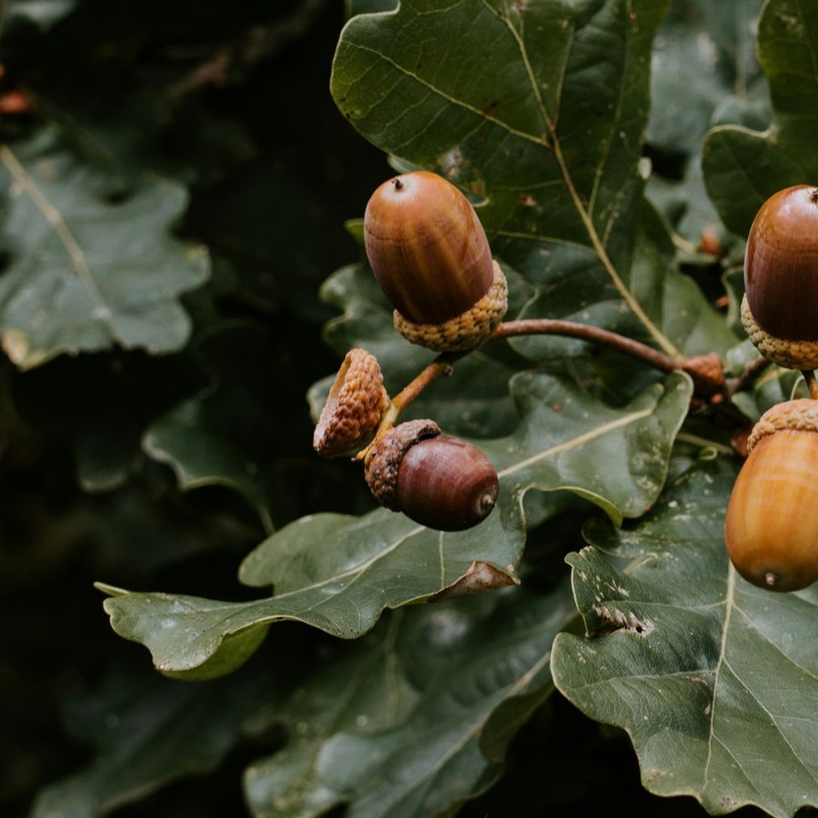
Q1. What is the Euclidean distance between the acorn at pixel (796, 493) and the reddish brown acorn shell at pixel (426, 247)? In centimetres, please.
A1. Around 6 centimetres.

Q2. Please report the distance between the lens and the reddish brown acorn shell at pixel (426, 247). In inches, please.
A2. Around 12 inches.

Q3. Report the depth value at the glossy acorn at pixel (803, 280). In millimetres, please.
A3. Around 318 millimetres.

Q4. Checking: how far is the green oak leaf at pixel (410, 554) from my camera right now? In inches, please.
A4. Around 13 inches.

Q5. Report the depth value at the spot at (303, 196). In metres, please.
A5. Around 0.45 metres.

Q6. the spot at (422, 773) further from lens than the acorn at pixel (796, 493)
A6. Yes.

